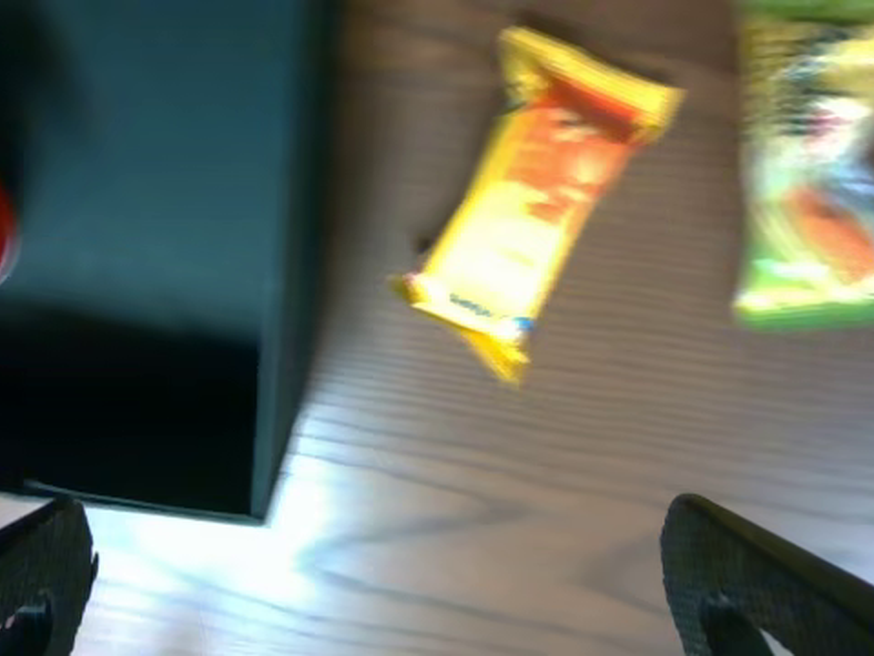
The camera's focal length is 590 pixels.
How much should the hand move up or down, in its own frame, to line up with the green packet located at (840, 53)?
7.2 cm up

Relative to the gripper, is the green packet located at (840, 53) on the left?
No

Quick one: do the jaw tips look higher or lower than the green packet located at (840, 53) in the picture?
Lower

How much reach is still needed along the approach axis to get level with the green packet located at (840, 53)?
14.2 cm

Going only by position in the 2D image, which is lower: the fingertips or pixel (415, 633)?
Pixel (415, 633)

